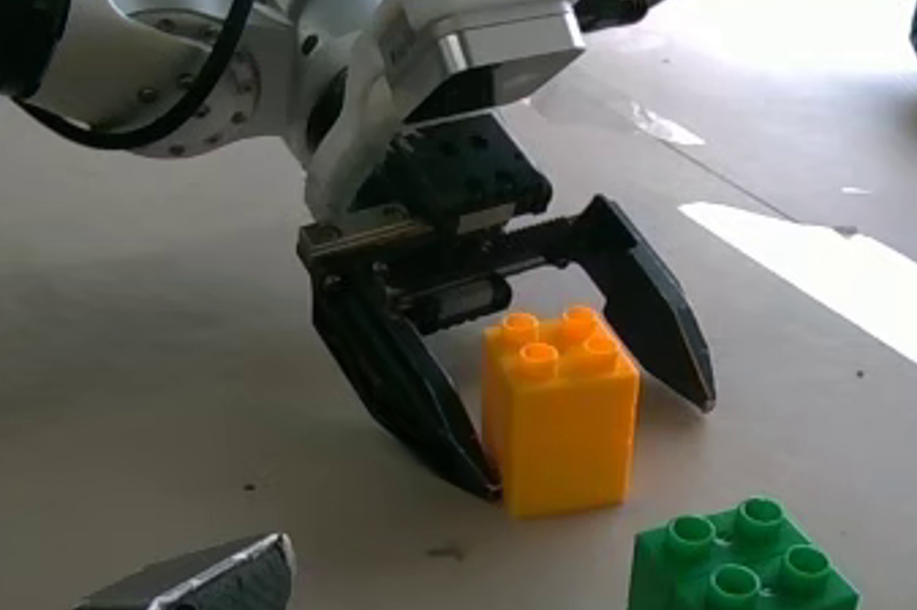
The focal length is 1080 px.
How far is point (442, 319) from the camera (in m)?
0.313
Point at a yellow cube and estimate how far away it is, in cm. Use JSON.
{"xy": [556, 377], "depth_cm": 24.7}
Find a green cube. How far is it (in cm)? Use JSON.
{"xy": [738, 608], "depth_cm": 18.8}
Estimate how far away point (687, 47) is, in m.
0.652
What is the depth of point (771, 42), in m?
0.670
